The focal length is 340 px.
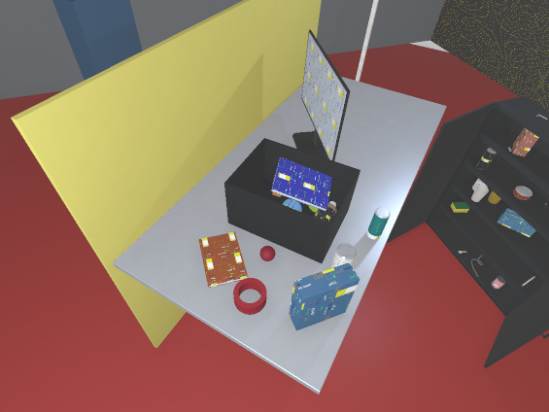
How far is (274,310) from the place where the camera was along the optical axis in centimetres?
109.5

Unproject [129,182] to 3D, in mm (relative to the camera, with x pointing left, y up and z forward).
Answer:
(512, 83, 1176)

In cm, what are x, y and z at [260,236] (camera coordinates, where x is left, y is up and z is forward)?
(5.3, -11.9, 129.3)

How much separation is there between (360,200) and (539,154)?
1184 millimetres

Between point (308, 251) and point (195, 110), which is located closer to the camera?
point (308, 251)

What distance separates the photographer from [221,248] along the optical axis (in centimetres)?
123.8

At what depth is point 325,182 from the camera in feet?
4.113

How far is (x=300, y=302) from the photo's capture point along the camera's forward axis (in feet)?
3.045

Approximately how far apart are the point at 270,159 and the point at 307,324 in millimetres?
685

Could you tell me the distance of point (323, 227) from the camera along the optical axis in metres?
1.092

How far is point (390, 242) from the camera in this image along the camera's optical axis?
2441 mm

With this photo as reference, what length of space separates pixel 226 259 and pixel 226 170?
1.637 ft

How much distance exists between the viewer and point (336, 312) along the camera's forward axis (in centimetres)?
106.7

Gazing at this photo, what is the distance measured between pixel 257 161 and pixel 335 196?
1.142 ft

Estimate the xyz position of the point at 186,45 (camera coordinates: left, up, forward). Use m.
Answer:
(0.305, 0.554, 1.166)

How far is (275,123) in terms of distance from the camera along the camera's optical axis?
181.7cm

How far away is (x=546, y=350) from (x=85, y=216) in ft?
8.108

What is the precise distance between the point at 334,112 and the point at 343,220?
1.403 ft

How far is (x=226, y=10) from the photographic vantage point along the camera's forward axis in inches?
51.21
